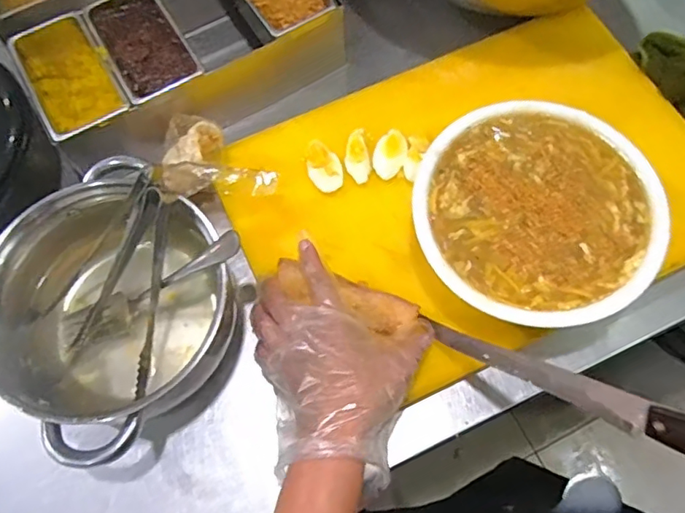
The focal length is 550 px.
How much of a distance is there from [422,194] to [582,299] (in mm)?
152

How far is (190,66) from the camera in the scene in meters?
0.533

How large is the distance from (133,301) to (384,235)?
0.790ft

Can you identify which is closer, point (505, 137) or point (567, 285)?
point (567, 285)

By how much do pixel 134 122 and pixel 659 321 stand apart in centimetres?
55.7

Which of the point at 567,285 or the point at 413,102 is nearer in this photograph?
the point at 567,285

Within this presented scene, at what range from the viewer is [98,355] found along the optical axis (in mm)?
501

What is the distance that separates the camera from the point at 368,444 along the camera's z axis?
1.195 feet

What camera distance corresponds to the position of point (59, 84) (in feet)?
1.877

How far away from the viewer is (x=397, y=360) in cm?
42.2

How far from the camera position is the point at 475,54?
604 mm

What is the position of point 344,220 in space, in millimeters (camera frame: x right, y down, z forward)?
(2, -35, 530)

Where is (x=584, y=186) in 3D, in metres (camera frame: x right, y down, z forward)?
(0.205, -0.059, 0.471)

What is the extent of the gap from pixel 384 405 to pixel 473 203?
0.614 ft

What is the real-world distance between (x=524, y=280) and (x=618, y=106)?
0.262m

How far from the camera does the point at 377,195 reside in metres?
0.536

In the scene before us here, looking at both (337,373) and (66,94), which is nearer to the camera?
(337,373)

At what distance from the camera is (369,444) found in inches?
14.38

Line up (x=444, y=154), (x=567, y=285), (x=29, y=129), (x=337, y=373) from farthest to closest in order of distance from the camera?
(x=29, y=129) → (x=444, y=154) → (x=567, y=285) → (x=337, y=373)

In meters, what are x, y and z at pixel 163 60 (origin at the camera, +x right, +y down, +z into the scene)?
(-0.175, -0.193, 0.541)

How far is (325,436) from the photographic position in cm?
36.3

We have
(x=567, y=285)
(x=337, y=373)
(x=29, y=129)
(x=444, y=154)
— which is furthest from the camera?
(x=29, y=129)

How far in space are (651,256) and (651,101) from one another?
219mm
